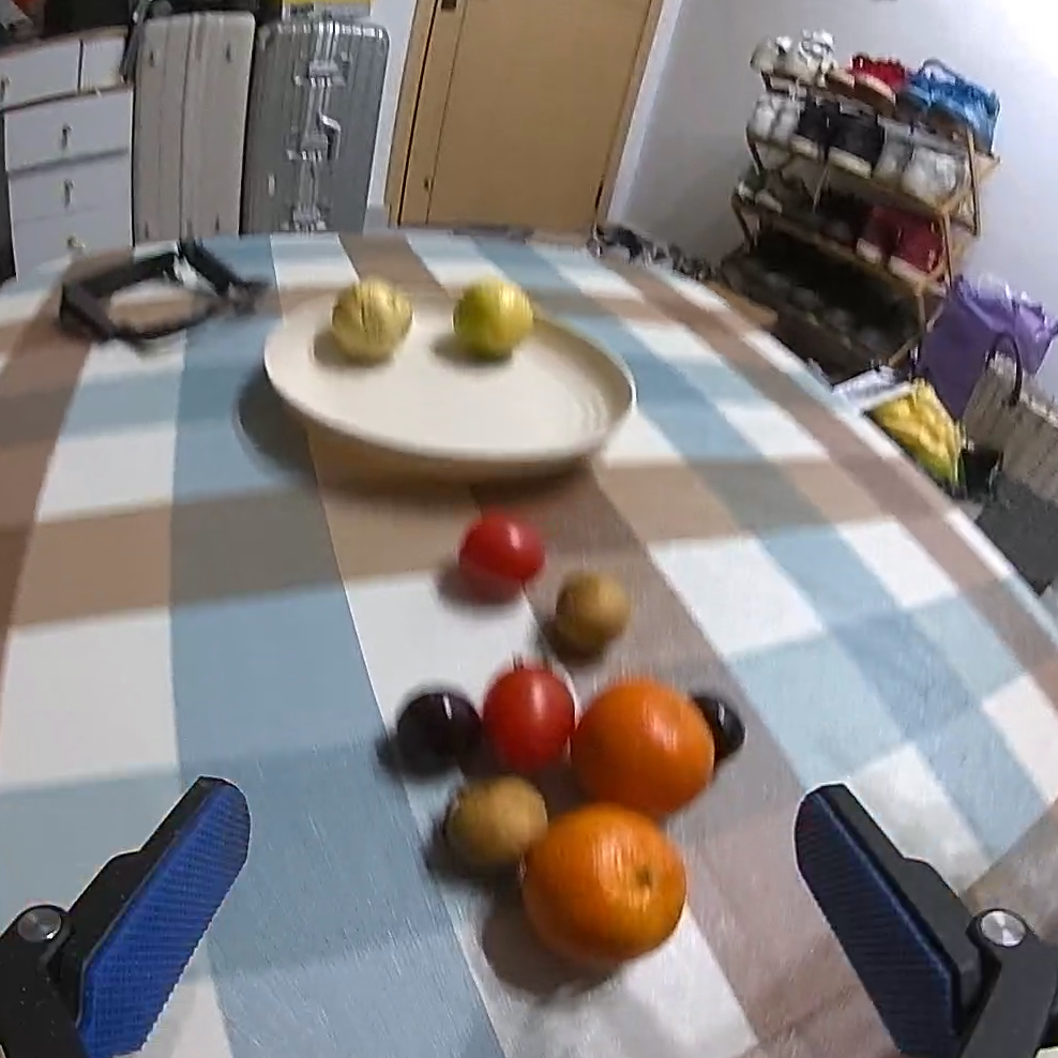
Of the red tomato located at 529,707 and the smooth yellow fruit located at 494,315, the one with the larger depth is the smooth yellow fruit.
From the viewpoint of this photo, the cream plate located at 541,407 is 36.5 centimetres away.
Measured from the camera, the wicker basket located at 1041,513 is 91.0 centimetres away.
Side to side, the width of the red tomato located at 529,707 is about 3.0 centimetres.
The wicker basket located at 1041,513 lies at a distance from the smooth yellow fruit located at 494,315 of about 109.6 centimetres.
